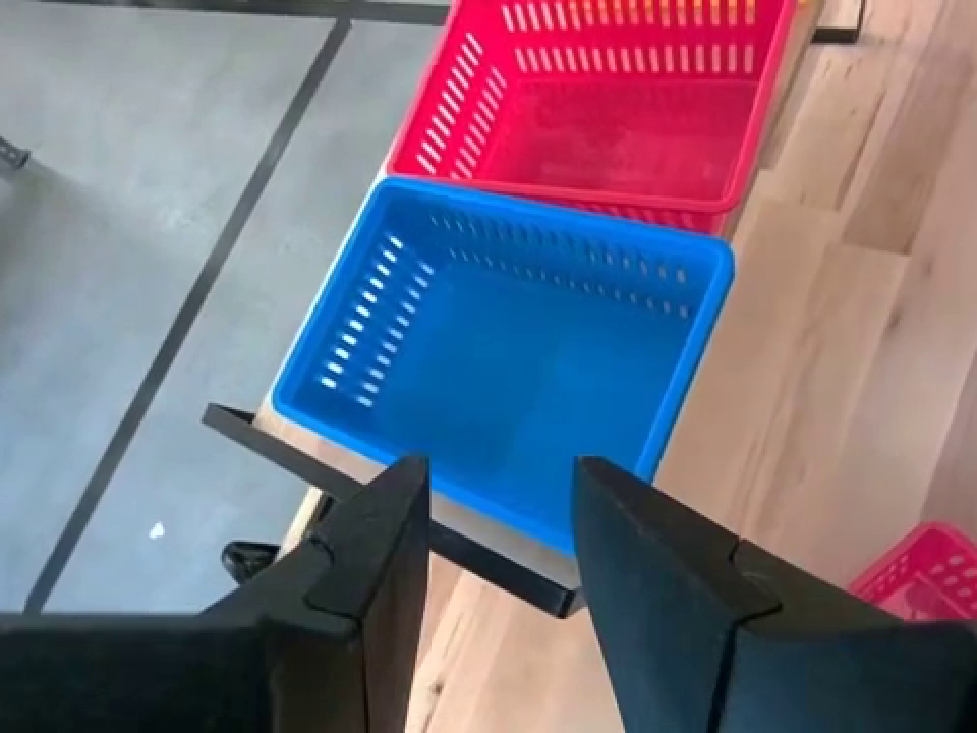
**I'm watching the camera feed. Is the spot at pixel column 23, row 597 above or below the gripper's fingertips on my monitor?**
below

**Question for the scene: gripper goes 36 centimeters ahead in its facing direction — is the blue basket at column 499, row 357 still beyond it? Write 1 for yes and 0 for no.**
0

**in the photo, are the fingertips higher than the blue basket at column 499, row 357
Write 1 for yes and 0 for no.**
0

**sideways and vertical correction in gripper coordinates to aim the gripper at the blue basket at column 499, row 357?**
1.1 centimeters to the right and 4.5 centimeters down

